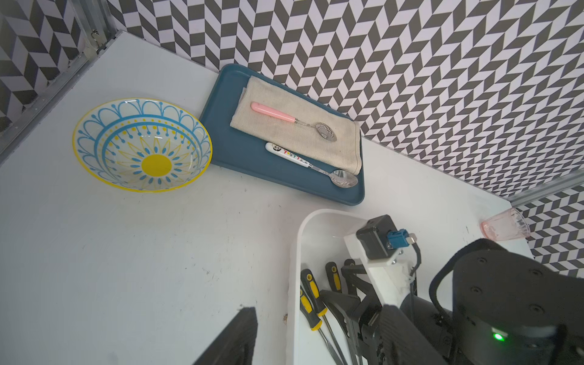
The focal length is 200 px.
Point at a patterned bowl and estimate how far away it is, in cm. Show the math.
Position in the image: (143, 146)
Endpoints: (142, 99), (142, 191)
Size in the image = 191 − 99 = 92 px
Physical size ≈ 11.7 cm
Distance = focal length × physical size ÷ size in the image = 200 × 11.7 ÷ 92 = 25.4 cm
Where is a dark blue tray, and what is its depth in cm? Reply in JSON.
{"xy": [240, 154], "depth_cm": 34.6}
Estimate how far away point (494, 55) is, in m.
0.38
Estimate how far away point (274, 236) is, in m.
0.32
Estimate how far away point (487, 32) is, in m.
0.35
